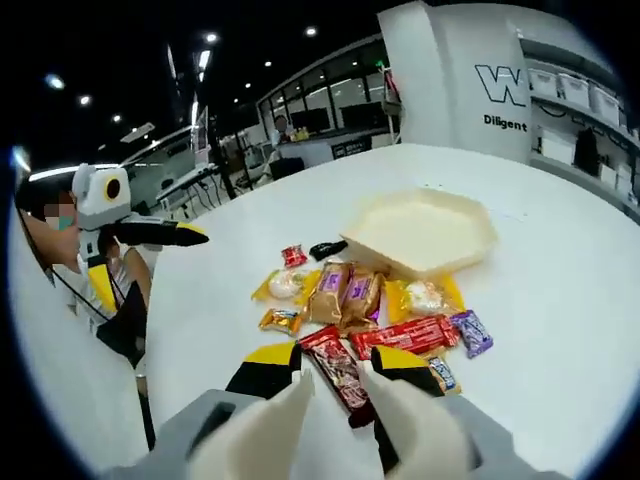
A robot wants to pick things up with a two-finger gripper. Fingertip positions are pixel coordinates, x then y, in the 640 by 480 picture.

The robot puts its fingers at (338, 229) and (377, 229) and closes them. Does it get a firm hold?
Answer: Yes

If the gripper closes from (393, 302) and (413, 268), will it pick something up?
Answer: Yes

